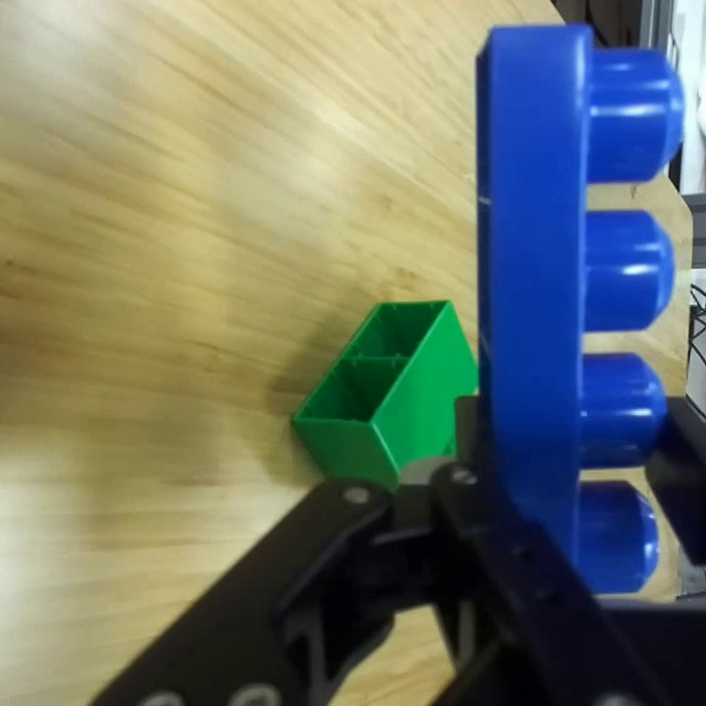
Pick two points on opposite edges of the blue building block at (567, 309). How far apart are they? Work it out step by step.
Physical size ≈ 3.8 cm
Opposite edges: (479, 309), (662, 309)
Size in pixels = 662 − 479 = 183 px
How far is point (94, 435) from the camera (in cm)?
16.7
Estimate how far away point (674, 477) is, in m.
0.151
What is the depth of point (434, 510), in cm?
12.0
